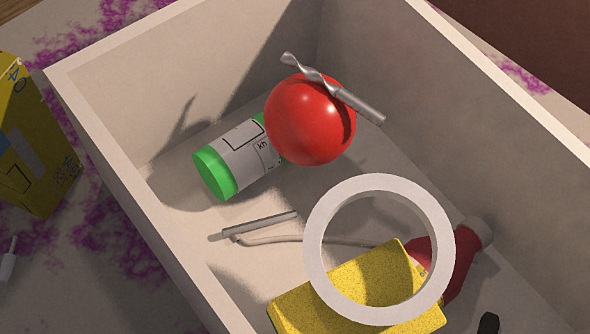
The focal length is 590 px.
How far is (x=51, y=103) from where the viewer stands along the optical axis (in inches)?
23.10

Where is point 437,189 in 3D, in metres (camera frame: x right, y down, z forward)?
(0.137, 0.022, 0.560)

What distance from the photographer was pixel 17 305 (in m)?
0.49

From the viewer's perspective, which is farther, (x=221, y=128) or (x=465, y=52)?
(x=221, y=128)

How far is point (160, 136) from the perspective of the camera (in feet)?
1.76

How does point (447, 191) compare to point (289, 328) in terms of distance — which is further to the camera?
point (447, 191)

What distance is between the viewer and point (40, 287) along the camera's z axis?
501mm

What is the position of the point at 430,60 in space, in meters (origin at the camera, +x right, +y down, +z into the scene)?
(0.106, -0.084, 0.461)

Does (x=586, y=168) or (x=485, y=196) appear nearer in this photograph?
(x=586, y=168)

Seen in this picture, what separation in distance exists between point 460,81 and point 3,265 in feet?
1.33

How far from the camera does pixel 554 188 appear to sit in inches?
16.72

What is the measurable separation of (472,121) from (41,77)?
1.400 feet

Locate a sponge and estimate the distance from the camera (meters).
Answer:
(363,285), 0.407 meters

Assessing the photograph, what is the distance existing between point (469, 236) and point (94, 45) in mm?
332

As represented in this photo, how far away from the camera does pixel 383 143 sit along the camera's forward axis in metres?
0.58

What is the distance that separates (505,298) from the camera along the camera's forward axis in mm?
514

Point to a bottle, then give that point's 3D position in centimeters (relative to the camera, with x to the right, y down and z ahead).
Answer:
(237, 158), at (-5.0, -0.7, 50.9)

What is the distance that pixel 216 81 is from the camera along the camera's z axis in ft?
1.73

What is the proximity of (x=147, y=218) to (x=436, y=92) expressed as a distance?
10.00 inches

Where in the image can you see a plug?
(8, 261)
